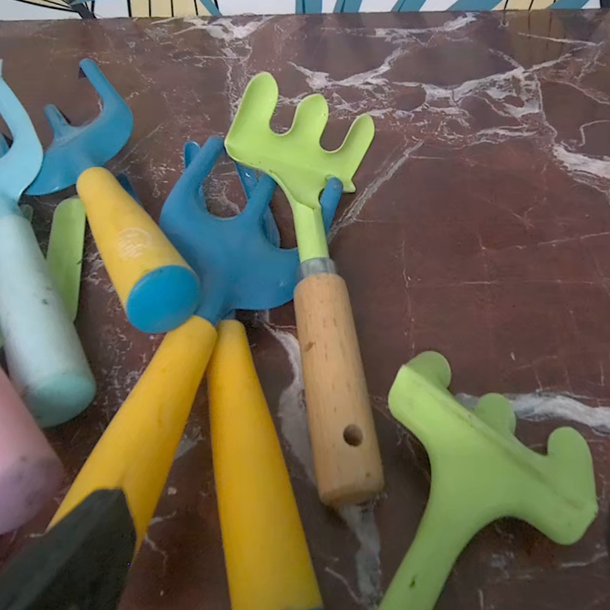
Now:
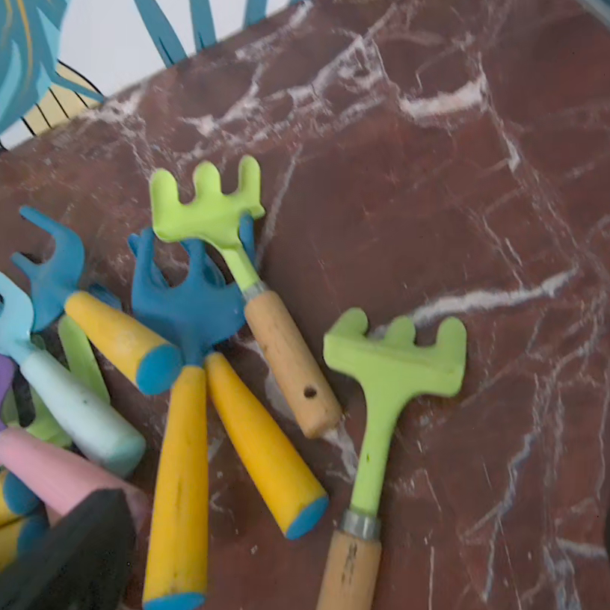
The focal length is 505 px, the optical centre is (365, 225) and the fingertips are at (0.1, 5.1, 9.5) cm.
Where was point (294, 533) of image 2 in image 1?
out of view
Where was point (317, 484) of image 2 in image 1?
[313, 585]
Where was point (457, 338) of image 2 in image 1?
[582, 461]
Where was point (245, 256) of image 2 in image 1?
[320, 223]
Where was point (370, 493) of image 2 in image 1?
out of view
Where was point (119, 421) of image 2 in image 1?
[75, 348]
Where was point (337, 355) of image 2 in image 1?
[410, 401]
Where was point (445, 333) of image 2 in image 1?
[562, 446]
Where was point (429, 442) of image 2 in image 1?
[497, 601]
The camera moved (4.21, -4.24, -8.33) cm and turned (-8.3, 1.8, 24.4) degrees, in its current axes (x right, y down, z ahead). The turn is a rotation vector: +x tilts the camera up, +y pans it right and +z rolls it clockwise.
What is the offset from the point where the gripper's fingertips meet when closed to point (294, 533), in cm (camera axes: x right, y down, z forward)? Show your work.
Same point in image 1: out of view, so can't triangulate
Depth: about 24.2 cm
Right of the camera: about -3.4 cm
Down from the camera: about 13.8 cm
Offset = (right, down, depth) - fingertips = (-3.4, 13.8, 24.2) - (0.1, 5.1, 9.5) = (-3.5, 8.7, 14.7) cm
Would the fingertips close on that exact spot? no
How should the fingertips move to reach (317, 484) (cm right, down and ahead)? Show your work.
Same point in image 1: (313, 585)
Lens distortion: small
With the camera's turn undone = (313, 585) rotated by (8.3, -1.8, -24.4) degrees = (428, 479)
Shift in x = 428 - 317 = 111 px
Pixels from centre = 428 - 365 = 63 px
Depth = (focal length * move right - pixels from centre * move ahead) / shift = (505 * 4.21 - 63 * (-8.33)) / 111 = (2126.05 - (-524.79)) / 111 = 2650.84 / 111 = 23.9 cm
Right of the camera: about -2.3 cm
Down from the camera: about 11.5 cm
Offset = (right, down, depth) - fingertips = (-2.3, 11.5, 23.9) - (0.1, 5.1, 9.5) = (-2.4, 6.4, 14.4) cm
Would the fingertips close on that exact spot? no
